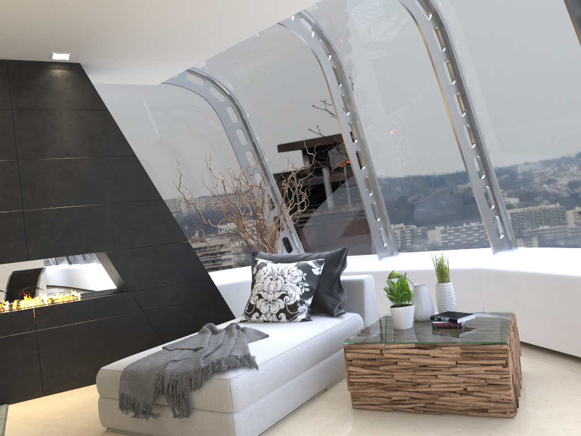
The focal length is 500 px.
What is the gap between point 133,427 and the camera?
10.2 ft

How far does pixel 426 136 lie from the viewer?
16.1 ft

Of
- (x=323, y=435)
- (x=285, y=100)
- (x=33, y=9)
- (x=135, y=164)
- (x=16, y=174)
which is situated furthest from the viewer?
(x=285, y=100)

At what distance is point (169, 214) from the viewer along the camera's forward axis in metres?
4.89

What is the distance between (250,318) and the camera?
4.03 meters

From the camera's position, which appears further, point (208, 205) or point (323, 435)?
point (208, 205)

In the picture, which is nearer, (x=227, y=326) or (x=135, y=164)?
(x=227, y=326)

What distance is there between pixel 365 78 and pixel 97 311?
3.42 meters

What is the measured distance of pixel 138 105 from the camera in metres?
5.75

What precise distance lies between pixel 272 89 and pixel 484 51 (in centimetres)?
250

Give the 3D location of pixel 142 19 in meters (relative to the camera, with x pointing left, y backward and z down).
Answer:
(1.14, -3.86, -1.52)

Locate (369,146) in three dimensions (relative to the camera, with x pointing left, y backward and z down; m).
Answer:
(-0.84, -5.36, -0.76)

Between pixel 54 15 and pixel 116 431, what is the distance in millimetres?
2917

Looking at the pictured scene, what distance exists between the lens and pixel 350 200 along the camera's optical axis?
5767 millimetres

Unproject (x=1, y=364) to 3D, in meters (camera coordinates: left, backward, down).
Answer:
(2.38, -4.15, 1.20)

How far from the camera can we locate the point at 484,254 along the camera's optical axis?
4.71m

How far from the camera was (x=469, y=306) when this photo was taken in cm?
455

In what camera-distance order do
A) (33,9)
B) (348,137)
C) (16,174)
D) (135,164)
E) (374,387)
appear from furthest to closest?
(348,137)
(135,164)
(16,174)
(33,9)
(374,387)

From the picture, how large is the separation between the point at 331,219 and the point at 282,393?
3197 millimetres

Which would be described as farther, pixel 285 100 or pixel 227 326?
pixel 285 100

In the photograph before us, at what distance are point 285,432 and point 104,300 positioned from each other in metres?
2.37

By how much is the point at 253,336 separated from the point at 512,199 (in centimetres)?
267

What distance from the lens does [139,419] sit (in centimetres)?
307
